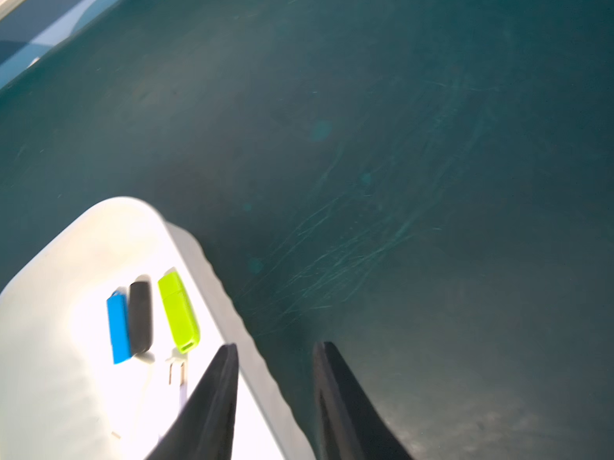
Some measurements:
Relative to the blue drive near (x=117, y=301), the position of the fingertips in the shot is lower.
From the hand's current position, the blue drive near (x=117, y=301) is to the left.
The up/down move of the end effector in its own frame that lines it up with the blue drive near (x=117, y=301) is 0.08 metres down.
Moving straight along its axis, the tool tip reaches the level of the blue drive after 0.12 metres.
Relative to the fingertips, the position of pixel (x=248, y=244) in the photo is higher.
